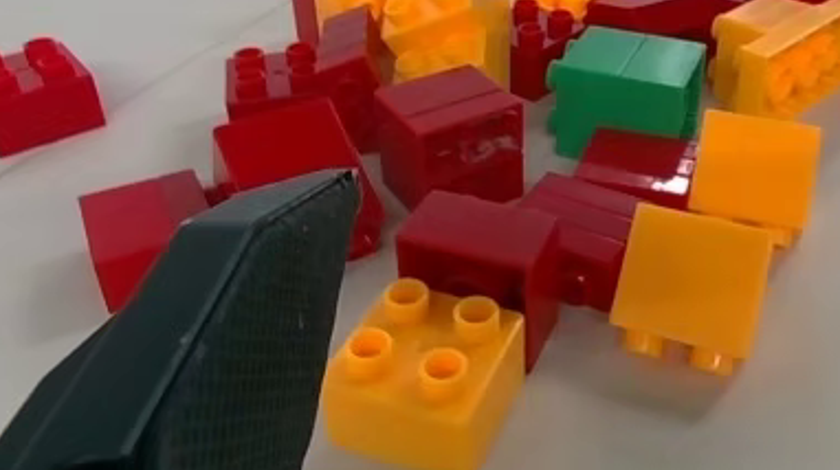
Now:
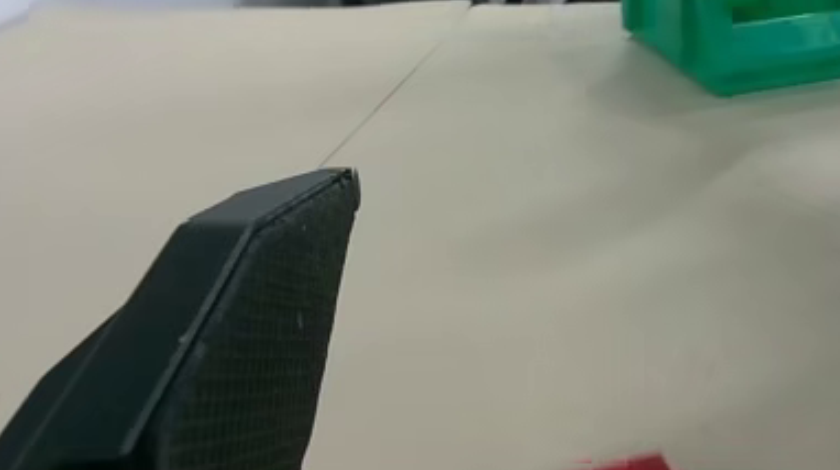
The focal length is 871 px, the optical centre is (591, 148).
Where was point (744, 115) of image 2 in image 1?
out of view
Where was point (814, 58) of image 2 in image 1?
out of view
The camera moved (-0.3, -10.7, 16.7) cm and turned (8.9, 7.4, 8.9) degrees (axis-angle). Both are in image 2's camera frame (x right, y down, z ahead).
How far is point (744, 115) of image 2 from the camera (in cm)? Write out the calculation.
Same point in image 1: out of view, so can't triangulate
Estimated depth ~ 46.8 cm
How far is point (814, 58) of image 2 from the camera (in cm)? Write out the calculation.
Same point in image 1: out of view, so can't triangulate
Estimated depth ~ 48.8 cm
